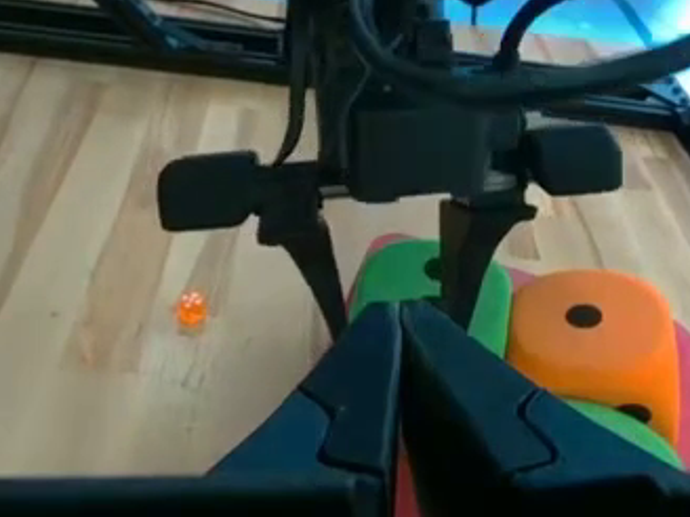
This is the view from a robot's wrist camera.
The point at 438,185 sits 224 mm from the camera.
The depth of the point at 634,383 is 311 mm.
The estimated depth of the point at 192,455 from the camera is 356 mm.
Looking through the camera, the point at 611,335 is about 328 mm away.
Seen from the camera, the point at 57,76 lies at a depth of 590 mm.
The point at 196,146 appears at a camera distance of 546 mm.
